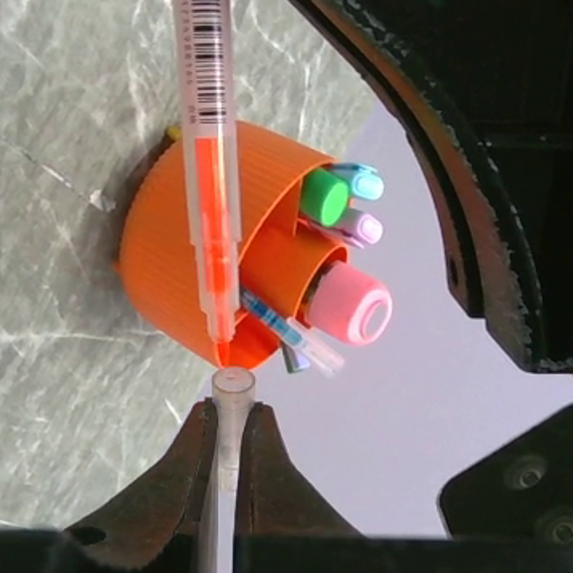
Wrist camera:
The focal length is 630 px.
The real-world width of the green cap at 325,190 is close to 2.7cm.
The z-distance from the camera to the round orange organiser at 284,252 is 37.0cm.
